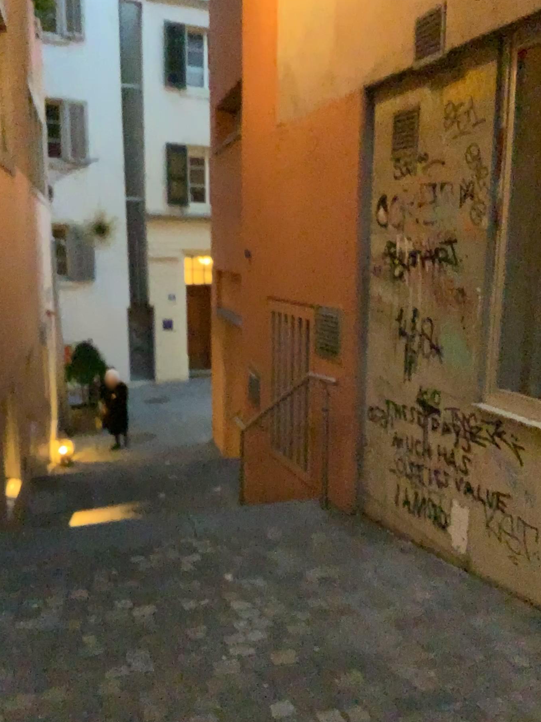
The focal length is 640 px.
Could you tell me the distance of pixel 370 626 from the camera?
265 cm

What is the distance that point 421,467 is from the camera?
351 cm

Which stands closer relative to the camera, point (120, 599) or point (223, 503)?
point (120, 599)

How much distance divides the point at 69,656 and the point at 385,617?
1.28m

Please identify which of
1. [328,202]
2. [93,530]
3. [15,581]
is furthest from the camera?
[328,202]

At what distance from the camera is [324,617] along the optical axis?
2.73m

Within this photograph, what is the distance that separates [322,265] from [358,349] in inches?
25.7

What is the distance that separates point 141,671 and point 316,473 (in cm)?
238

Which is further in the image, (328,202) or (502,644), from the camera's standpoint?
(328,202)

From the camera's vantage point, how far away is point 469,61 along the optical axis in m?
2.95

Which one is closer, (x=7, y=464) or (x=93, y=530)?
(x=93, y=530)

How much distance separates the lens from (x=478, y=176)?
2.92m

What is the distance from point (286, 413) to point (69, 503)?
1665 millimetres

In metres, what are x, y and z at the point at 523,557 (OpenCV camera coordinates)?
(1.09, 0.85, 2.80)

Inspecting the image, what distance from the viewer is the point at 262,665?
2383 millimetres

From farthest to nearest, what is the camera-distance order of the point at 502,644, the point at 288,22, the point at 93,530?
the point at 288,22 > the point at 93,530 > the point at 502,644

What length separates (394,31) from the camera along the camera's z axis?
3368 millimetres

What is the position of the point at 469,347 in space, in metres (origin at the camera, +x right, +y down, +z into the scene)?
(0.96, -0.07, 3.08)

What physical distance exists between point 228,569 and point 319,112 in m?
2.90

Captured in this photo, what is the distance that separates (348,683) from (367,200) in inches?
103

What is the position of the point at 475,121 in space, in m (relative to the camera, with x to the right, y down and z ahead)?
(0.94, -1.10, 2.93)

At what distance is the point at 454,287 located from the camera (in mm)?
3138

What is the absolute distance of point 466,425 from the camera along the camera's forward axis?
3119 millimetres
